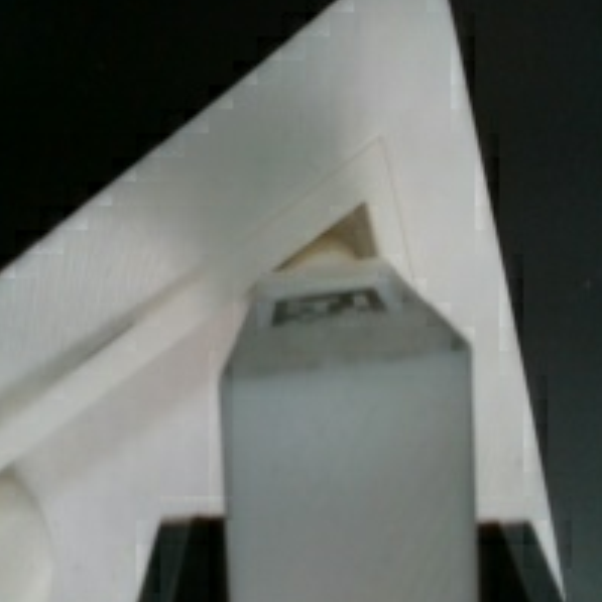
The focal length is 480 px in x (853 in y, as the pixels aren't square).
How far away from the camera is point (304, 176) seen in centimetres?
11.5

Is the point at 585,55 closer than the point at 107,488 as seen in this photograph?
Yes

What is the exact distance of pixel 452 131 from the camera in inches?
4.39

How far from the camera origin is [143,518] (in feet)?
0.519

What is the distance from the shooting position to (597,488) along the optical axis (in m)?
0.150

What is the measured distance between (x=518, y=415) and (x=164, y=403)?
4.06 inches

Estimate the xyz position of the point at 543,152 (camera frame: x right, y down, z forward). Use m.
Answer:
(0.070, -0.024, 0.137)

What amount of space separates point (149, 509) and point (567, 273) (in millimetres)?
137

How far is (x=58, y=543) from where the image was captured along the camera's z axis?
16.1 centimetres

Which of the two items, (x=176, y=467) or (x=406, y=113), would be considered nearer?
(x=406, y=113)

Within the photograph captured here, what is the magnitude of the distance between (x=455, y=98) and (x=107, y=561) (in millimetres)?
135

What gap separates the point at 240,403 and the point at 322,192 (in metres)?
0.060

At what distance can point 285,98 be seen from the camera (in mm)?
113

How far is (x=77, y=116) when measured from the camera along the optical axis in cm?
14.4

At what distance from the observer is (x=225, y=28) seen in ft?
0.453

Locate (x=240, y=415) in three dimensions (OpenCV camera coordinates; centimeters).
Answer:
(-0.8, 0.8, 6.0)

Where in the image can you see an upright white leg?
[343,449]
